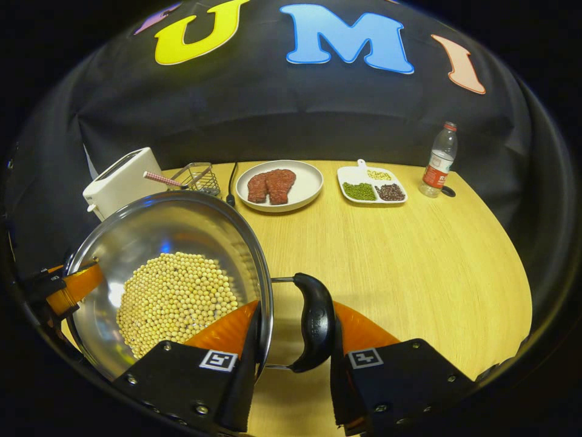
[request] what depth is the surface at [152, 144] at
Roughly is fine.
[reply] Close to 0.51 m.
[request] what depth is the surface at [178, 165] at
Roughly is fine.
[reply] Close to 0.60 m.
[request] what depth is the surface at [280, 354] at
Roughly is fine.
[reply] Close to 0.19 m.
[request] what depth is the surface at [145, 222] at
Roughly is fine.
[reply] Close to 0.20 m.
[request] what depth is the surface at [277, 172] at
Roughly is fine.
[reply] Close to 0.46 m.
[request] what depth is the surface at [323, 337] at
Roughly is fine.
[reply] Close to 0.09 m.
